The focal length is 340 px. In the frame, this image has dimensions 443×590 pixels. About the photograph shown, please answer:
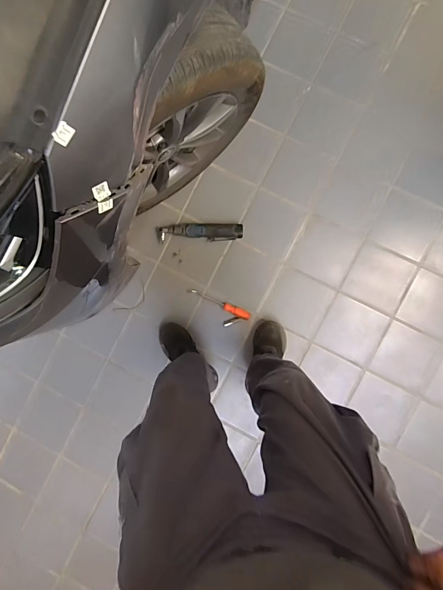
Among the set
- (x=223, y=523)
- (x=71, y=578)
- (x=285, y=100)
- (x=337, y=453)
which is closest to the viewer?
(x=223, y=523)

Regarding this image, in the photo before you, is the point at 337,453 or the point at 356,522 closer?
the point at 356,522

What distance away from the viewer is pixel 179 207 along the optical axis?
1.26 m

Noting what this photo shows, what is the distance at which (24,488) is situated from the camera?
1.44m

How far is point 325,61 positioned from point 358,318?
0.97 meters

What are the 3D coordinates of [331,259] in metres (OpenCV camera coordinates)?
(0.404, -0.148, 1.325)

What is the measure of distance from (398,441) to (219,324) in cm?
76.9

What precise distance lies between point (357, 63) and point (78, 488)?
6.346ft

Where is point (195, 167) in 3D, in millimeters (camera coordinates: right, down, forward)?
(-96, -458, 1153)

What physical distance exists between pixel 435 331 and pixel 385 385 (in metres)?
0.29

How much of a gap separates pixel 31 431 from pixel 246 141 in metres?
1.40

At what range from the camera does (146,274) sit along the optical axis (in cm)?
130.7

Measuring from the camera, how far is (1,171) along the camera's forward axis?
0.40 meters

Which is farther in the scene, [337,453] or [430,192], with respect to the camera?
[430,192]

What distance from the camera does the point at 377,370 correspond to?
1.39 meters

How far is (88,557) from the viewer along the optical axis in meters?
1.43

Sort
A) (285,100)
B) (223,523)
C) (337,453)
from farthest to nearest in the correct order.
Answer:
(285,100) → (337,453) → (223,523)

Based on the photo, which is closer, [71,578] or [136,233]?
[136,233]

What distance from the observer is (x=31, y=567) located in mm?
1480

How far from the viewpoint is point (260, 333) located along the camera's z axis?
1.28 m

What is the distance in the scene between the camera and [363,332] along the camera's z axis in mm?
1354

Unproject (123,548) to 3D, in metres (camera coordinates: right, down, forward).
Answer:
(-0.153, 0.375, 0.572)

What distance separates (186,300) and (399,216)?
33.34 inches
